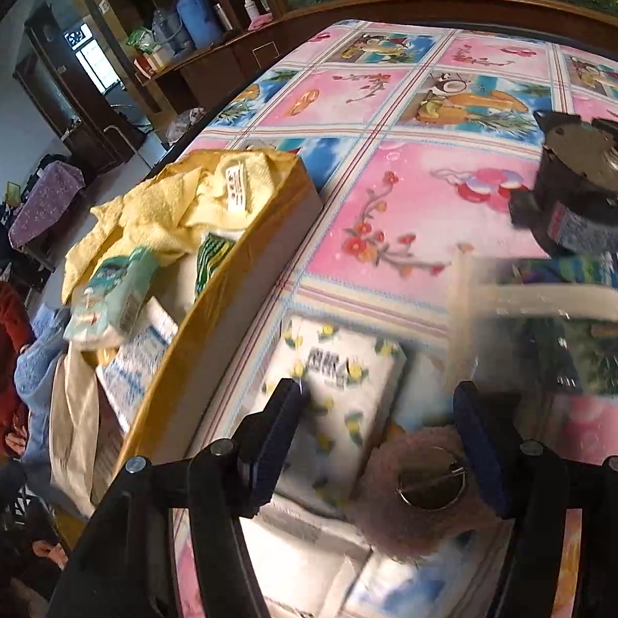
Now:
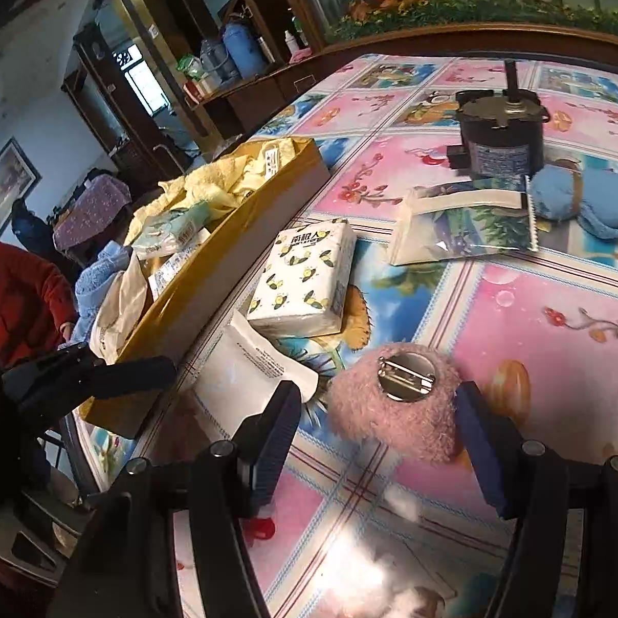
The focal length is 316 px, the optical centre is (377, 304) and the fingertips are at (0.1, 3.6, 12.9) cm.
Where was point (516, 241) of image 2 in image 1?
out of view
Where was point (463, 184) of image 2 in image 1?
[543, 266]
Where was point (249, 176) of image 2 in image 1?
[206, 203]
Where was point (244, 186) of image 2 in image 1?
[200, 220]
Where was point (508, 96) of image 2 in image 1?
[612, 140]
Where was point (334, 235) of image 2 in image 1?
[375, 381]
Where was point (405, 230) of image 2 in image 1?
[467, 339]
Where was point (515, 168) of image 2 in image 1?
[608, 245]
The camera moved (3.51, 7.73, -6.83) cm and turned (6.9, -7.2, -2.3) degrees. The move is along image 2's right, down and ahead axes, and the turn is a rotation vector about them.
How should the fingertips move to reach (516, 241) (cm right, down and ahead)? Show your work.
Same point in image 1: out of view, so can't triangulate
Depth ≈ 14.7 cm
Right of the camera ≈ 7.0 cm
Down from the camera ≈ -3.2 cm
Offset = (right, down, depth) - fingertips = (7.0, -3.2, 14.7) - (0.1, 3.6, 12.9) = (6.9, -6.8, 1.8) cm
Is that point where the fingertips would close? no
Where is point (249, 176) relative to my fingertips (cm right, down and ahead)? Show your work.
Same point in image 1: (206, 203)
Lens distortion: too large to triangulate
Depth ≈ 27.7 cm
Right of the camera ≈ -12.7 cm
Down from the camera ≈ -12.7 cm
Offset = (right, down, depth) - fingertips = (-12.7, -12.7, 27.7) - (0.1, 3.6, 12.9) = (-12.8, -16.3, 14.8) cm
Is that point where the fingertips would close? no
